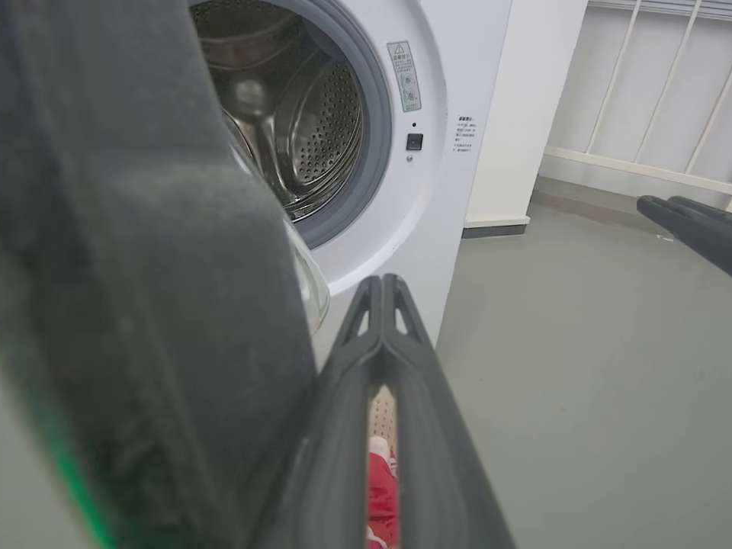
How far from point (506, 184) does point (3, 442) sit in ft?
4.576

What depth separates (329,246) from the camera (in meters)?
0.562

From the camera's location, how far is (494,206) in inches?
51.65

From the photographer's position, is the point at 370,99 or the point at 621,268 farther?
the point at 621,268

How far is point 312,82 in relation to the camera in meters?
0.780

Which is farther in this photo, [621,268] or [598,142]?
[598,142]

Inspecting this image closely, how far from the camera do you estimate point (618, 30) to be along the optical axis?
1353 millimetres

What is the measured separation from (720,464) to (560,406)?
297 mm

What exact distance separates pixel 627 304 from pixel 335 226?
3.130 ft

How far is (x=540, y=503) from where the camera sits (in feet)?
1.924

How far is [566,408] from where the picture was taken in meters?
0.741

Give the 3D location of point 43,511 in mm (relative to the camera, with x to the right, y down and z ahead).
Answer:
(-463, 340, 551)

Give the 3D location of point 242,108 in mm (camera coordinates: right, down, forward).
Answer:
(-253, -340, 776)

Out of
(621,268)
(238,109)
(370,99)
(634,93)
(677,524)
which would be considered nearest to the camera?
(370,99)

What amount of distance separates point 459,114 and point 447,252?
8.37 inches

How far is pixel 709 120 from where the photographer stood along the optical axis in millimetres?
1304

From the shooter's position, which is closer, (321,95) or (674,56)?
(321,95)

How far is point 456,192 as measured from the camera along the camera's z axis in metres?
0.545

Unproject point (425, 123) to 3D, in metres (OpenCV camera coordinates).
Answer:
(0.080, -0.203, 0.497)

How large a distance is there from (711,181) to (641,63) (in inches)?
21.98

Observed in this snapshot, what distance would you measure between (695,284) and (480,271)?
0.735 meters

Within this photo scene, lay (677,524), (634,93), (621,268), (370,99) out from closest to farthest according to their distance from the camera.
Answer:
(370,99)
(677,524)
(621,268)
(634,93)

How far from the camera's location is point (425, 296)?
64.2 centimetres
